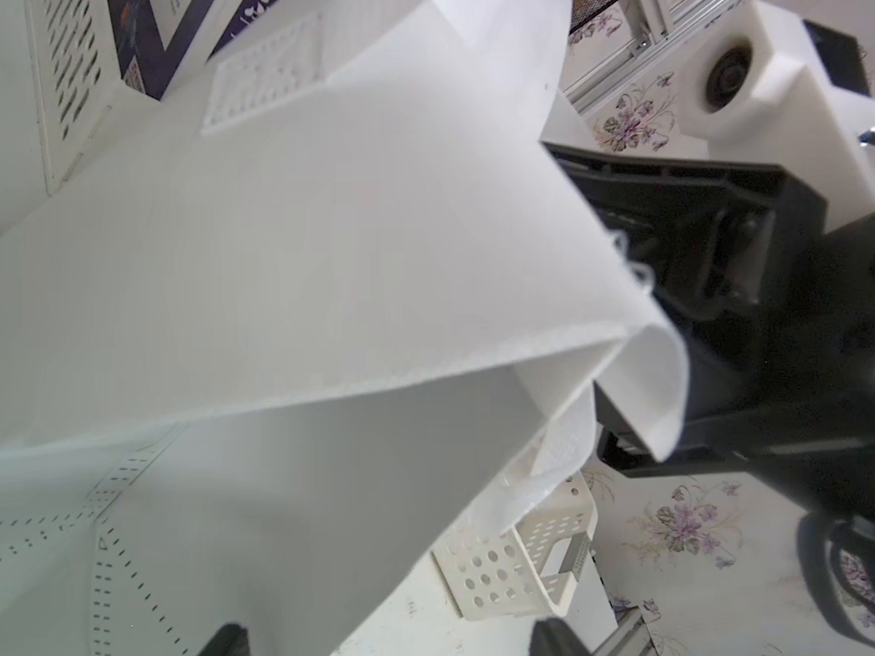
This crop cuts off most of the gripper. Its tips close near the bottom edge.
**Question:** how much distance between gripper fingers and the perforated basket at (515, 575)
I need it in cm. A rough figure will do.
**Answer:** 32cm.

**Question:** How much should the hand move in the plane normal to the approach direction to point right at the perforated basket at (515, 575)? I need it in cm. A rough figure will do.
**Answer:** Right by 9cm / down by 22cm.

